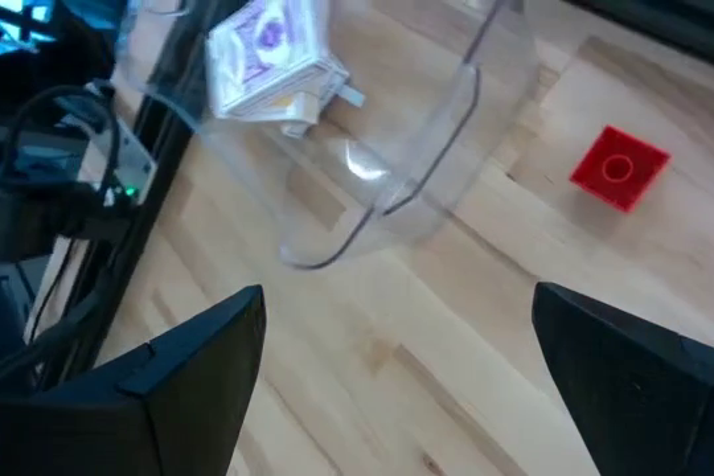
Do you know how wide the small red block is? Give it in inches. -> 1.2
